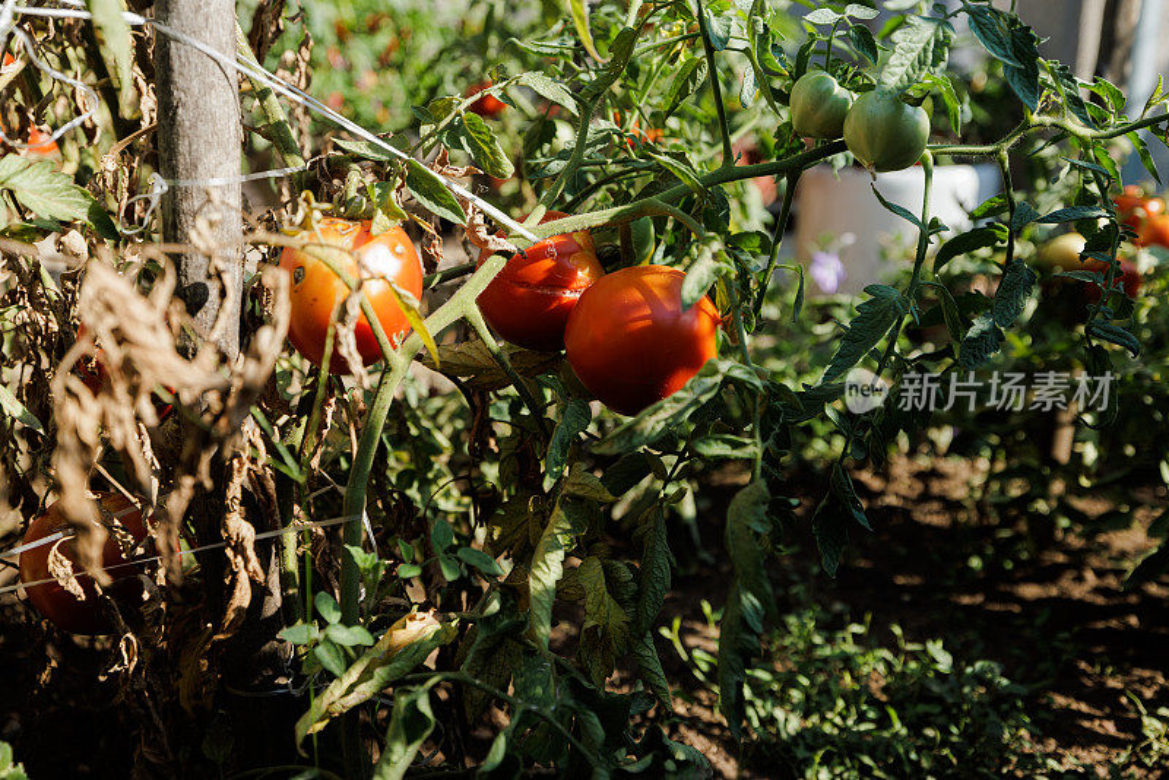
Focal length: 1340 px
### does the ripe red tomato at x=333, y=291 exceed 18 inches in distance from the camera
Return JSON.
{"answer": true}

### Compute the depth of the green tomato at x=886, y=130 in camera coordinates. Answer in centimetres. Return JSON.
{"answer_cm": 67.2}

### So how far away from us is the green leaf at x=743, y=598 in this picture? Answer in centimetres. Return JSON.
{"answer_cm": 59.3}

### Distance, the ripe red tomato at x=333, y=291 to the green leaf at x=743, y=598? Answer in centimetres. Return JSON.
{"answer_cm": 25.9}

